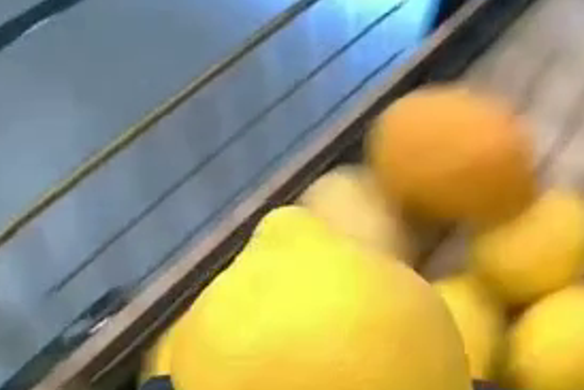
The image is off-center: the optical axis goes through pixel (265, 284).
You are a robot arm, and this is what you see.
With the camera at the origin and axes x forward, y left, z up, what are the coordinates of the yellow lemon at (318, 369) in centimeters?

8.1, -0.6, -1.0

